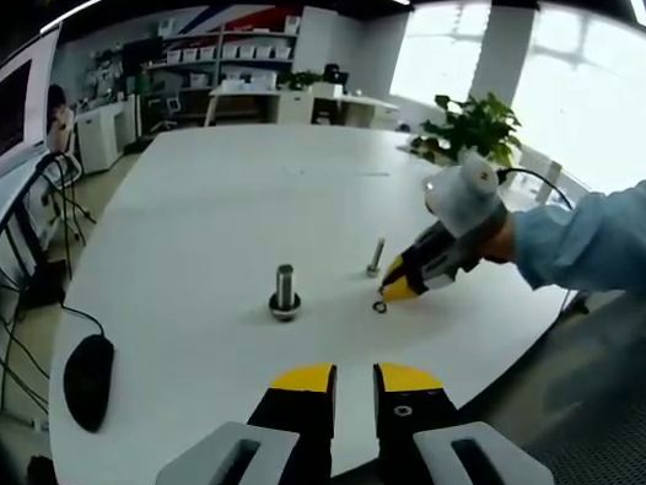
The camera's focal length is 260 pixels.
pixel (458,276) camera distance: 15.3in
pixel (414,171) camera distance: 31.4in
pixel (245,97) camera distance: 163.0in
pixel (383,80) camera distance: 150.3in
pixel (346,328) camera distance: 11.5in
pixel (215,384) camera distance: 8.4in
